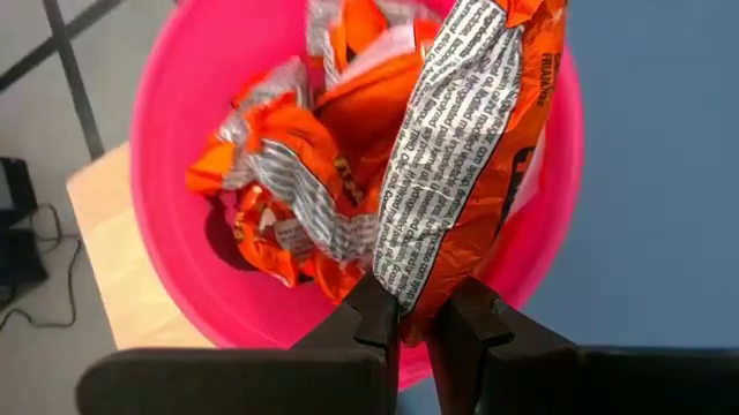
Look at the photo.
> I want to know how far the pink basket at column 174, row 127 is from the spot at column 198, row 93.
From the pink basket at column 174, row 127 to the spot at column 198, row 93 it is 1.5 cm.
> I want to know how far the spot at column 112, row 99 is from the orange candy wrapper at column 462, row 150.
From the spot at column 112, row 99 to the orange candy wrapper at column 462, row 150 it is 166.6 cm.
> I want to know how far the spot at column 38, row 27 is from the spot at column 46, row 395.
From the spot at column 38, row 27 to the spot at column 46, row 395 it is 142.9 cm.
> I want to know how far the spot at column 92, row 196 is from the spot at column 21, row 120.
From the spot at column 92, row 196 to the spot at column 21, row 120 it is 173.1 cm.
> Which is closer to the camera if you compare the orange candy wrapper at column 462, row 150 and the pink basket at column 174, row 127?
Looking at the orange candy wrapper at column 462, row 150 and the pink basket at column 174, row 127, the camera sits closer to the orange candy wrapper.
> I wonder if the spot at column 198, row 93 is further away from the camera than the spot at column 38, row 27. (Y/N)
N
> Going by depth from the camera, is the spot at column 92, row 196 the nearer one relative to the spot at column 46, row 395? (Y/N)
Y
